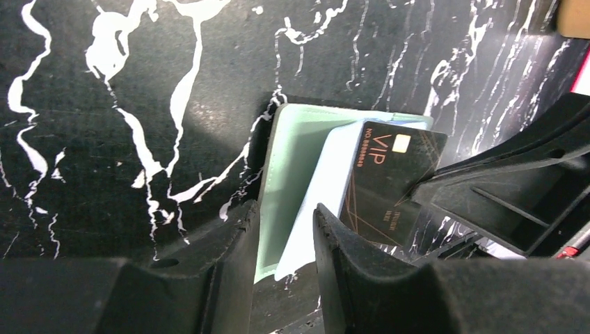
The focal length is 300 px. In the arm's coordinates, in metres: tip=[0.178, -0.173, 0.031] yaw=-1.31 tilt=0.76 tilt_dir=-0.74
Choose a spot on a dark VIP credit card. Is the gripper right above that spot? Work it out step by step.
Dark VIP credit card: pixel (398, 149)
Going straight down, the gripper lands at: (269, 194)
Error right in the picture ≈ 0.083 m
Error up in the picture ≈ 0.009 m
Picture right, in the arm's axes = (cos(yaw), sin(yaw)) = (cos(-1.31), sin(-1.31)) = (0.258, -0.966)
Picture up, in the arm's axes = (-sin(yaw), cos(yaw)) = (0.966, 0.258)
Move = error right · picture right + error up · picture up = 0.083 · (0.258, -0.966) + 0.009 · (0.966, 0.258) = (0.030, -0.078) m
Target = tip + move = (0.178, -0.173) + (0.030, -0.078) = (0.208, -0.251) m
Distance to move = √(0.030² + (-0.078)²) = 0.084 m
Lined up (within 0.02 m)? 0.084 ≥ 0.02, so no
